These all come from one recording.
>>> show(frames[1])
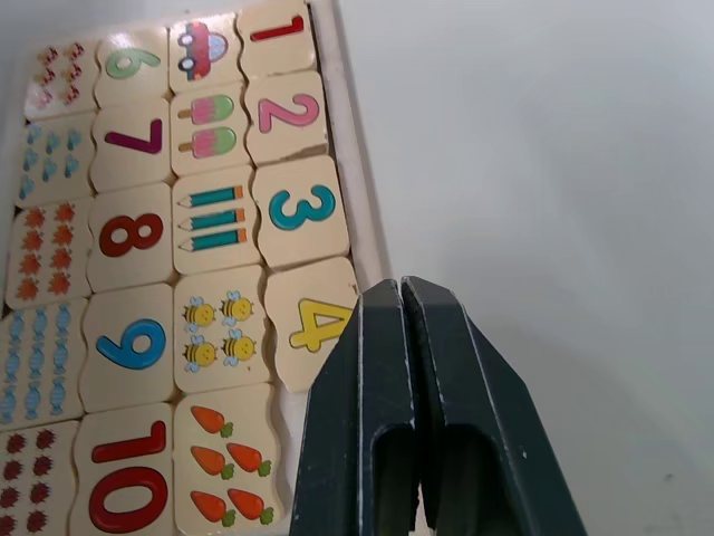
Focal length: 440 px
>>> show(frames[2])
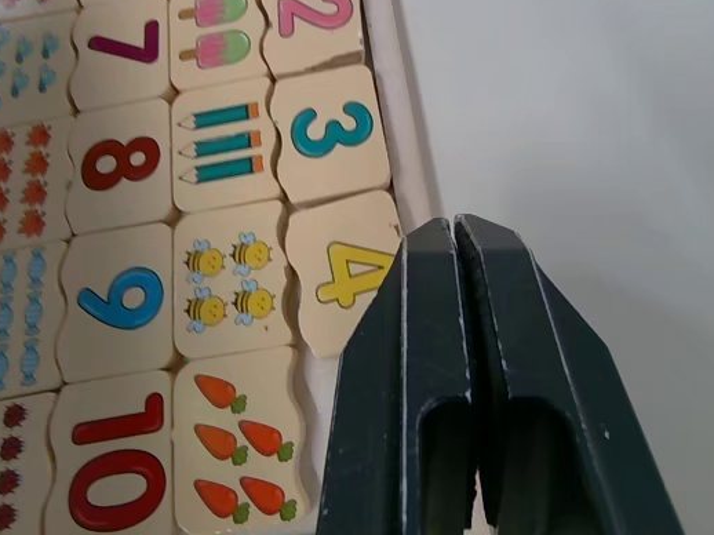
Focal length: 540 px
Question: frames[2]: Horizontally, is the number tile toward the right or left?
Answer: Left.

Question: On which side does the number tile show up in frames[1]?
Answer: Left.

